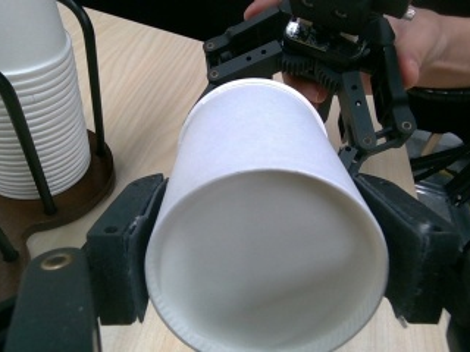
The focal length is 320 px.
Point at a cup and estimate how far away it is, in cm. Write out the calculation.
Pixel: (268, 253)
Endpoints: (157, 216), (371, 213)
Size in the image = sqrt((371 - 157)**2 + (216 - 213)**2) = 214 px
Physical size ~ 4.6 cm
Distance from the camera = focal length * physical size / size in the image = 320 * 4.6 / 214 = 6.9 cm
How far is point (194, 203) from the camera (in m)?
0.07
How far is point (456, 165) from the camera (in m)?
1.36
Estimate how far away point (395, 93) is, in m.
0.17
